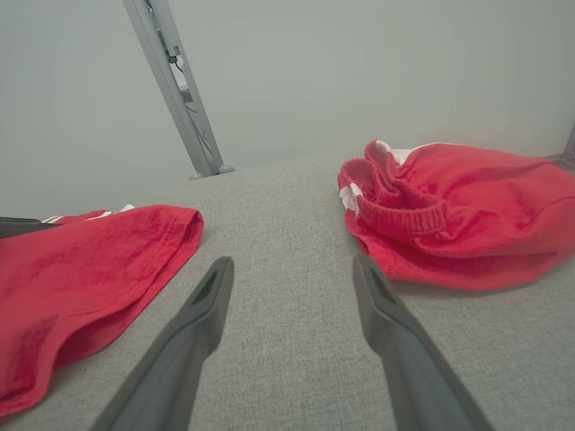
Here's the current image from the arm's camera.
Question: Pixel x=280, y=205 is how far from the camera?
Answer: 313 mm.

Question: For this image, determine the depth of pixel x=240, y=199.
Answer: 341 mm.

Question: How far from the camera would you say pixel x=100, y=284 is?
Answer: 236 mm.

